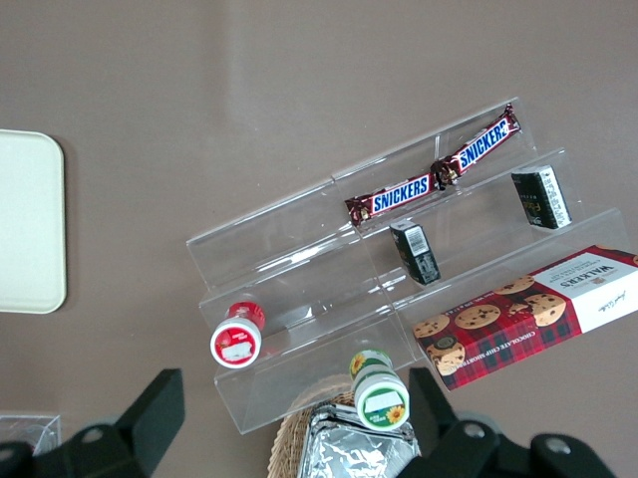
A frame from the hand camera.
| depth to the spot at (437, 182) | 20 in |
| 3D dist the spot at (137, 230) to the spot at (259, 424) | 13 in |
| the spot at (207, 215) → the spot at (159, 55) length | 9 in |
